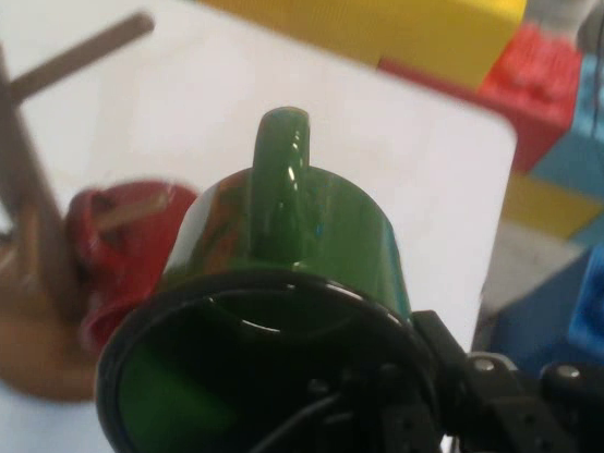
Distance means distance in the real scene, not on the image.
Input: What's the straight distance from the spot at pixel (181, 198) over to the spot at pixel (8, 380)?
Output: Approximately 18.1 centimetres.
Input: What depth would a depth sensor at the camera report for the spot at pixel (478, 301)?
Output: The depth is 52.8 centimetres.
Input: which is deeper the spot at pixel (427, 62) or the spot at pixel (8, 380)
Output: The spot at pixel (427, 62) sits farther back.
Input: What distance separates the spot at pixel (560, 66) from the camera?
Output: Its depth is about 109.1 centimetres.
